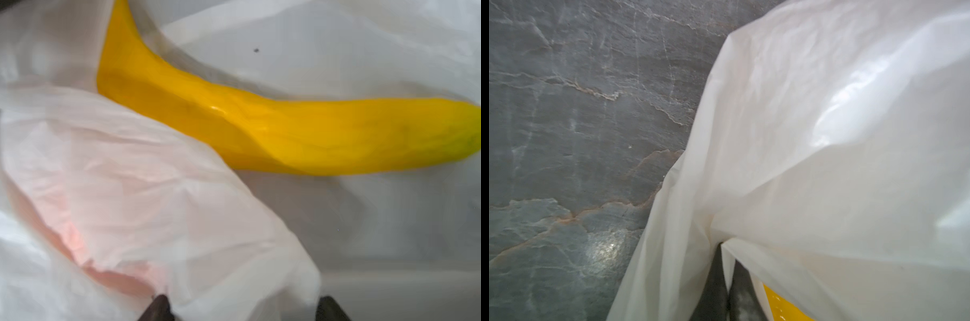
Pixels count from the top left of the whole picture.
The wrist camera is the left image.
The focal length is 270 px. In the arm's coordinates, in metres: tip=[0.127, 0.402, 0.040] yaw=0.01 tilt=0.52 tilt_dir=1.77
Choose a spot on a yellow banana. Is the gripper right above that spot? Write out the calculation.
Yellow banana: pixel (294, 130)
Going straight down, the gripper lands at: (251, 272)
Offset right in the image ≈ 0.021 m
Offset up in the image ≈ 0.061 m
Image right, in the arm's axes = (cos(yaw), sin(yaw)) = (cos(0.01), sin(0.01)) = (1.000, 0.010)
Image up, in the arm's axes = (-sin(yaw), cos(yaw)) = (-0.010, 1.000)
Move = offset right * image right + offset up * image up = 0.021 * (1.000, 0.010) + 0.061 * (-0.010, 1.000) = (0.020, 0.061) m
New position = tip + move = (0.127, 0.402) + (0.020, 0.061) = (0.147, 0.463) m
Distance to move = sqrt(0.020^2 + 0.061^2) = 0.064 m
Lined up (within 0.02 m)? 0.064 >= 0.02, so no
